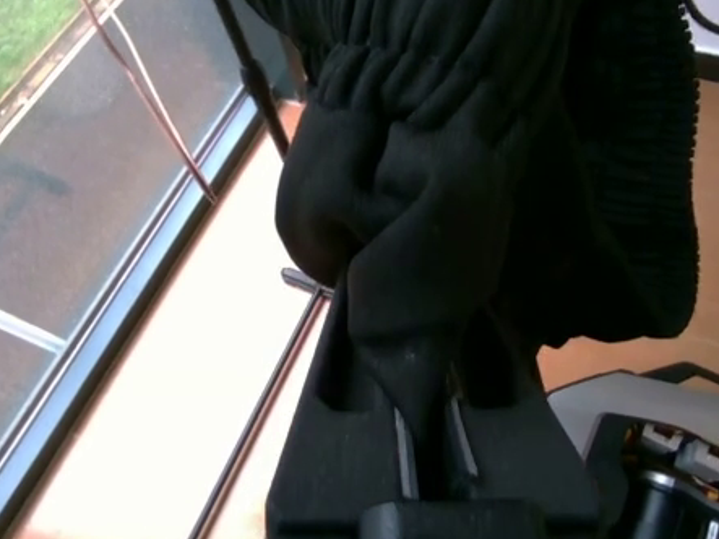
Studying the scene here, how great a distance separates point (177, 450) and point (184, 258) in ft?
1.729

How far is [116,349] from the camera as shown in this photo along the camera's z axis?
55.24 inches

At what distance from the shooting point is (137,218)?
57.88 inches

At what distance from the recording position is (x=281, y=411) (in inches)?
51.69

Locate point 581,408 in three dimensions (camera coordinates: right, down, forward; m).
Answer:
(0.406, 0.254, 0.964)

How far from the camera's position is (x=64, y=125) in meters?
1.163

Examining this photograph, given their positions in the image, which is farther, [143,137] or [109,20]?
[143,137]

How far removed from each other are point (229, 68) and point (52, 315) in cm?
86.3

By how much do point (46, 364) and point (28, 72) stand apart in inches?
28.13

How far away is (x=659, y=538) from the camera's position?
86.7 centimetres

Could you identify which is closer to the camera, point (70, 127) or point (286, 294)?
point (70, 127)

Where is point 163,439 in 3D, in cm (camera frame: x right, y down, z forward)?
(-48.8, 42.2, 131.3)

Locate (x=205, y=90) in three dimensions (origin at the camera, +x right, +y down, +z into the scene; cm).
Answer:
(-45.3, -52.7, 155.9)

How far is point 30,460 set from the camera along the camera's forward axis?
126.7 centimetres

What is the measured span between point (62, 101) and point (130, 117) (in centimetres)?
20.1

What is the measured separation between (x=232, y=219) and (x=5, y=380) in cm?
69.2

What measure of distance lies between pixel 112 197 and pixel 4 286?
33.6cm

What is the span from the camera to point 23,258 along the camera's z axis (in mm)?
1186

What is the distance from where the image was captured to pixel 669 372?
38.51 inches

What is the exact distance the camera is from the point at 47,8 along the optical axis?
103.7 cm
